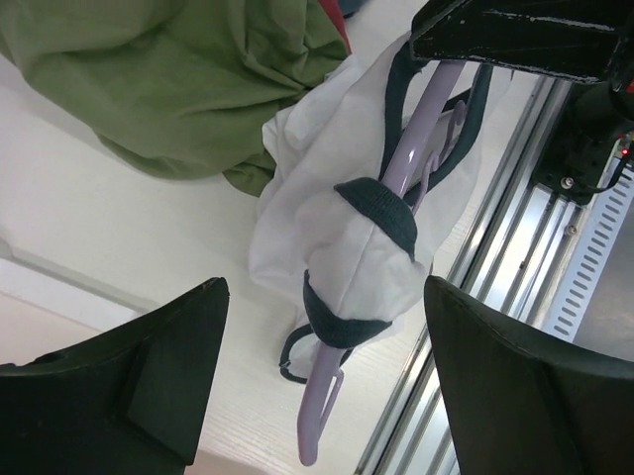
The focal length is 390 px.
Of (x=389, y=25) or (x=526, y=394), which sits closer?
(x=526, y=394)

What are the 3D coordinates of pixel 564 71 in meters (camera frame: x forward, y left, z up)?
(0.156, -0.099, 0.068)

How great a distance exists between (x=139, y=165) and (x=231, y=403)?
0.848ft

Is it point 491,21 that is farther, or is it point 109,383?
point 491,21

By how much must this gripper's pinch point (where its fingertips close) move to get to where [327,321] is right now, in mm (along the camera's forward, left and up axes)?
(28, -2, -19)

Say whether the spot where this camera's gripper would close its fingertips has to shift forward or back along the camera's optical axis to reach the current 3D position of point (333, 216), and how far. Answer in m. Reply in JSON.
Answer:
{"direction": "forward", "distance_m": 0.032}

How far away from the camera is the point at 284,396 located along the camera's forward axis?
396mm

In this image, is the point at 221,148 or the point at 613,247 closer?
the point at 221,148

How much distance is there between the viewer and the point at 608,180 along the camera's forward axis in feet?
1.428

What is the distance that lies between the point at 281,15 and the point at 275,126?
0.104 meters

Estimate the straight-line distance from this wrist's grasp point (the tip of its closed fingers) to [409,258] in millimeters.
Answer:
53

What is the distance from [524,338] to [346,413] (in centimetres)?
34.8

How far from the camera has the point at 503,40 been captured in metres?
0.156

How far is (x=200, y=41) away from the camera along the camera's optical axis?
1.187ft

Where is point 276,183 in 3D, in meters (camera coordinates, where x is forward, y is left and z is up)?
(0.382, 0.044, 0.054)

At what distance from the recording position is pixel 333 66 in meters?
0.402

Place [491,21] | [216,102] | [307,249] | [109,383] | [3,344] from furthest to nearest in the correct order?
[3,344]
[216,102]
[307,249]
[491,21]
[109,383]

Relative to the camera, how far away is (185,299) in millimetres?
120

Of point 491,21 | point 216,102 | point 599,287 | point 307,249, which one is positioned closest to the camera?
point 491,21

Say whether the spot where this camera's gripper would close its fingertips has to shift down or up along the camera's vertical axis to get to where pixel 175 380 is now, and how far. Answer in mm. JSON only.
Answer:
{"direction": "down", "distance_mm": 18}

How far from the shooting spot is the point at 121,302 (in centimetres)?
38.3

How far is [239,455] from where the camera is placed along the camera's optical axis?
388mm

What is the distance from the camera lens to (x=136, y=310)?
377 mm

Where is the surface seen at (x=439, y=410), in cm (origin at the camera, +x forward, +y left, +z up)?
(40.7, -12.4, -18.2)

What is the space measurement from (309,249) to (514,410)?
125 mm

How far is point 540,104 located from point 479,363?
453 millimetres

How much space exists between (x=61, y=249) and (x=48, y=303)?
0.183 ft
